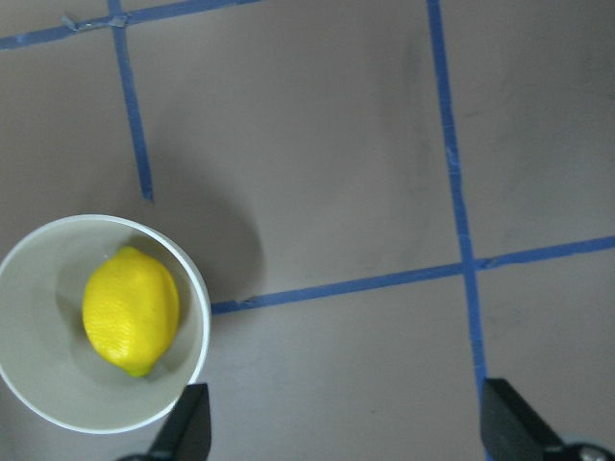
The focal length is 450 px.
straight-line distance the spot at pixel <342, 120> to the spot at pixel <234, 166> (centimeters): 9
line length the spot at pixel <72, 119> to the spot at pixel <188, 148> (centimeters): 9
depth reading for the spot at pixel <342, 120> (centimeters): 35
